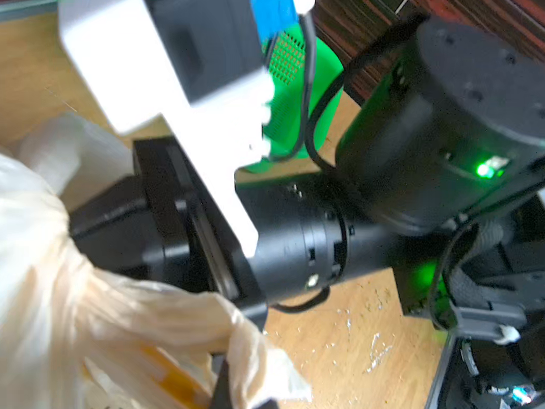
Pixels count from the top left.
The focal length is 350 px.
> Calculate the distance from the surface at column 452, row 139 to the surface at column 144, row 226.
11.1 cm
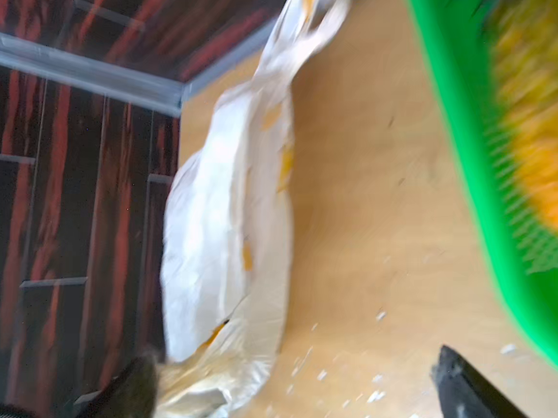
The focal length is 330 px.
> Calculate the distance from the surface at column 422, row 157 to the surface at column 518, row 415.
28.8 cm
